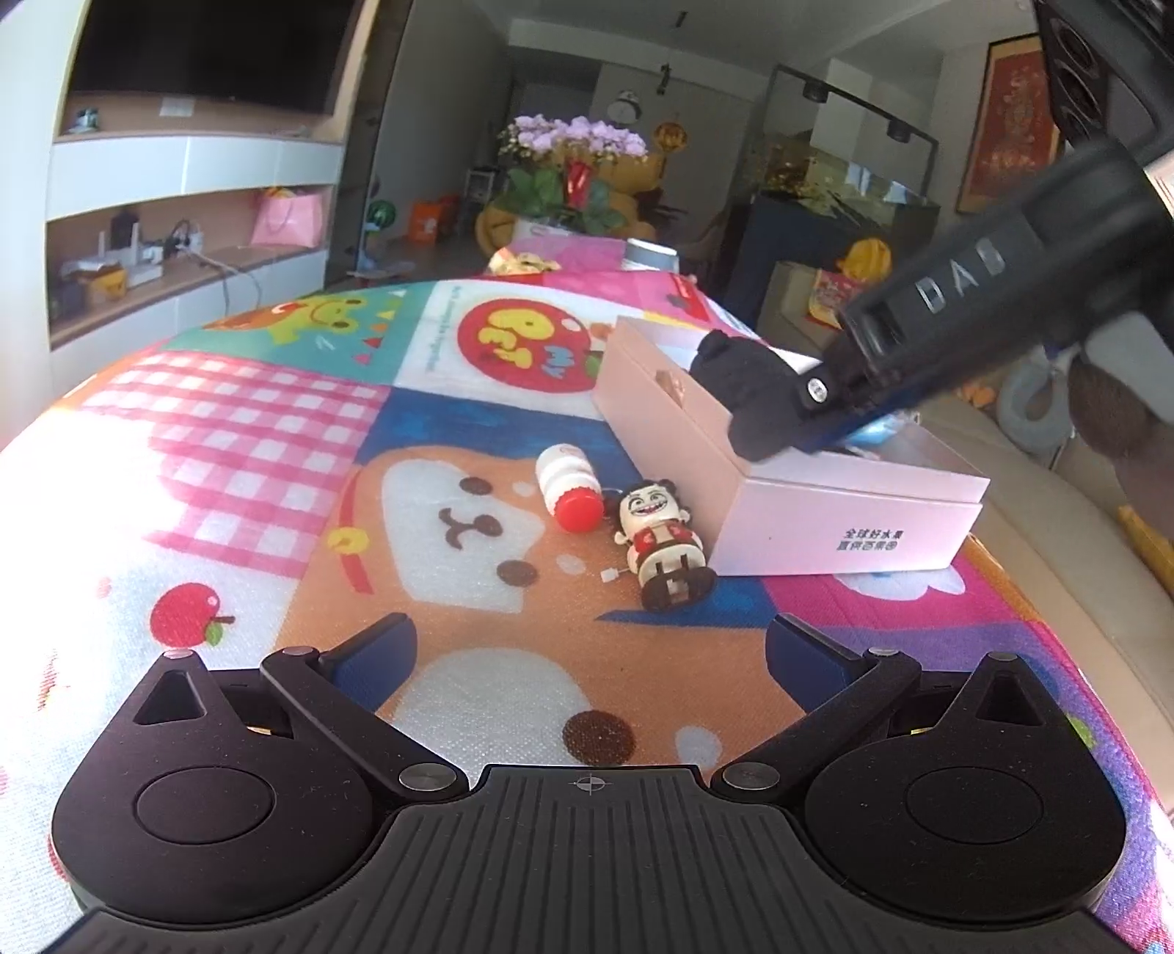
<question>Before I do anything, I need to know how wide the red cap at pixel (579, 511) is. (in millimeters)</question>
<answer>22 millimeters</answer>
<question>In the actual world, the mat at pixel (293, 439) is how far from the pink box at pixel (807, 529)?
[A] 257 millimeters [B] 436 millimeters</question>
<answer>[A] 257 millimeters</answer>
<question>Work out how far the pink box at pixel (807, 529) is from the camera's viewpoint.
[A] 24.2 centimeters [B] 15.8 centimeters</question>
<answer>[A] 24.2 centimeters</answer>
